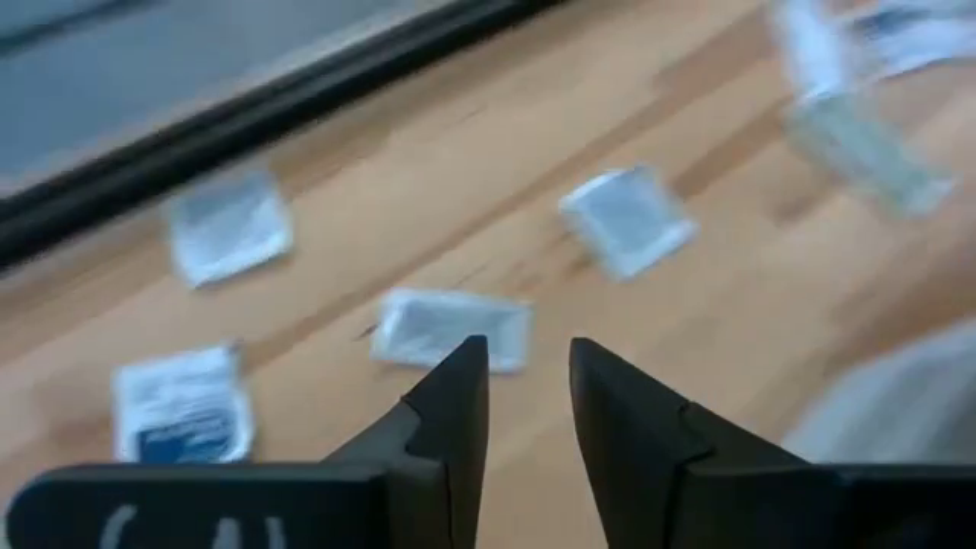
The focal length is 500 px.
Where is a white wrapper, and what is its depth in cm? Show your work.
Location: (432, 319)
Endpoints: (378, 324), (529, 336)
Span in pixels = sqrt((529 - 378)^2 + (336 - 324)^2) = 151 px
True span: about 6.6 cm
Depth = focal length * true span / span in pixels = 500 * 6.6 / 151 = 21.9 cm
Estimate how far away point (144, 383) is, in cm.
19.7
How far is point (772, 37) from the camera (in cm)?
30.2
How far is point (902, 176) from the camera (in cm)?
27.4
